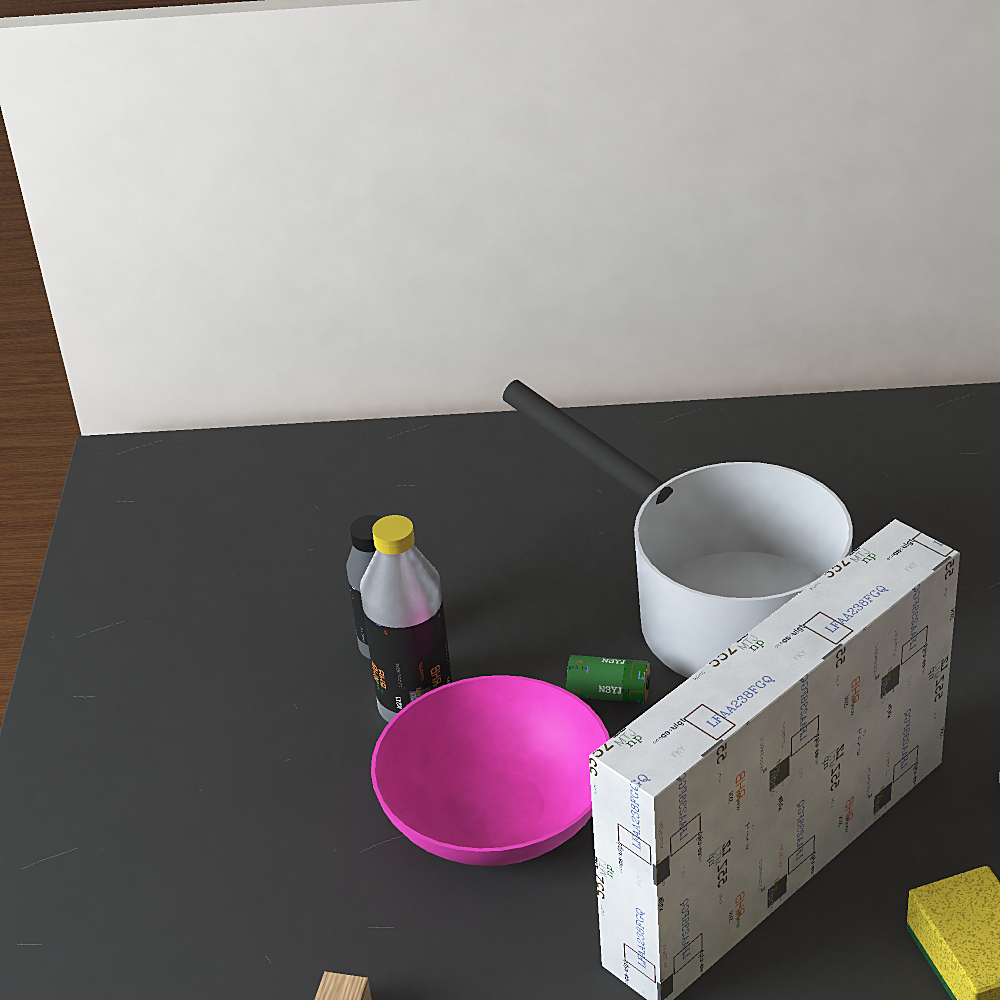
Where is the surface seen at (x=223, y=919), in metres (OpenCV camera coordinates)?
(-0.197, 0.299, 1.477)

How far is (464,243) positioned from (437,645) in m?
0.456

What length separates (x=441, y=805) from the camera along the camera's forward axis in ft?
5.057

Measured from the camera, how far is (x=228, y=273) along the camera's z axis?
1.895 m

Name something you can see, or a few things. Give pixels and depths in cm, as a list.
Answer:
- box (771, 760): 134.9 cm
- pot (711, 540): 173.4 cm

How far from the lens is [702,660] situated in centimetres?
161.3

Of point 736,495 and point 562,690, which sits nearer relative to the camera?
point 562,690

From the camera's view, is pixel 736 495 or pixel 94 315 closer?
pixel 736 495

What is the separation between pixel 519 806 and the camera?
153.6 cm

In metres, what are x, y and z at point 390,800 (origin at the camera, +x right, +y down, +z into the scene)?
(-0.080, 0.219, 1.512)

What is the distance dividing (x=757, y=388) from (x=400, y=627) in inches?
22.54

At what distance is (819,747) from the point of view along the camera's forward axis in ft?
4.561

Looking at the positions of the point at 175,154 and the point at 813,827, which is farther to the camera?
the point at 175,154

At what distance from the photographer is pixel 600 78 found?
1773 millimetres

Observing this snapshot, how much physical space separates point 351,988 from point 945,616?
0.480 m

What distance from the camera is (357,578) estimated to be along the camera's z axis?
5.333ft

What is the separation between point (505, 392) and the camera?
1.747 metres

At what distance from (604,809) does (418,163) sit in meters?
0.723
